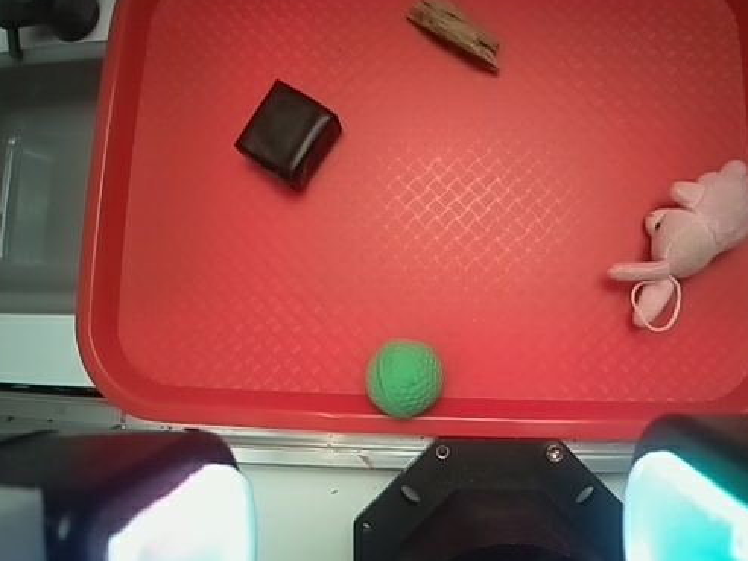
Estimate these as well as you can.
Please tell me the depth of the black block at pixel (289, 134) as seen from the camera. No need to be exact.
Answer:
28 centimeters
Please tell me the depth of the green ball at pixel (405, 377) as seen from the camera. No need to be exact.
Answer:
26 centimeters
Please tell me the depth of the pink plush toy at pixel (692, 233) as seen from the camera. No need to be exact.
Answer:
27 centimeters
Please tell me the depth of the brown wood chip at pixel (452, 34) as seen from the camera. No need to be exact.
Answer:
30 centimeters
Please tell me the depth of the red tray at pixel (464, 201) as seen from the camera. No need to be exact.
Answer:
30 centimeters
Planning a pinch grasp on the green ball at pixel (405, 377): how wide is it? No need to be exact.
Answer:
4 centimeters
